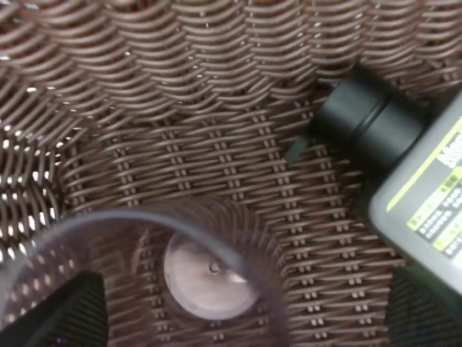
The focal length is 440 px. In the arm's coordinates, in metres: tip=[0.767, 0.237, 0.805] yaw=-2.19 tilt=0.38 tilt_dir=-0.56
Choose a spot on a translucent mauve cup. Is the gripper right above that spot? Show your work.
Translucent mauve cup: pixel (209, 273)
Spot straight below the gripper: (245, 239)
Gap right in the picture ≈ -0.016 m
Gap up in the picture ≈ -0.017 m
Picture right, in the arm's axes = (cos(yaw), sin(yaw)) = (cos(-2.19), sin(-2.19)) = (-0.580, -0.814)
Picture up, in the arm's axes = (-sin(yaw), cos(yaw)) = (0.814, -0.580)
Move = gap right × picture right + gap up × picture up = -0.016 × (-0.580, -0.814) + (-0.017) × (0.814, -0.580) = (-0.005, 0.023) m
Target = tip + move = (0.767, 0.237) + (-0.005, 0.023) = (0.762, 0.260) m
Distance to move = √((-0.005)² + 0.023²) = 0.024 m
Lined up (within 0.02 m)? 0.024 ≥ 0.02, so no
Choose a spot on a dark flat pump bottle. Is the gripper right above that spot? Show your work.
Dark flat pump bottle: pixel (421, 195)
Spot straight below the gripper: (245, 239)
Gap right in the picture ≈ 0.058 m
Gap up in the picture ≈ 0.023 m
Picture right, in the arm's axes = (cos(yaw), sin(yaw)) = (cos(-2.19), sin(-2.19)) = (-0.580, -0.814)
Picture up, in the arm's axes = (-sin(yaw), cos(yaw)) = (0.814, -0.580)
Move = gap right × picture right + gap up × picture up = 0.058 × (-0.580, -0.814) + 0.023 × (0.814, -0.580) = (-0.015, -0.061) m
Target = tip + move = (0.767, 0.237) + (-0.015, -0.061) = (0.752, 0.176) m
Distance to move = √((-0.015)² + (-0.061)²) = 0.063 m
Lined up (within 0.02 m)? 0.063 ≥ 0.02, so no
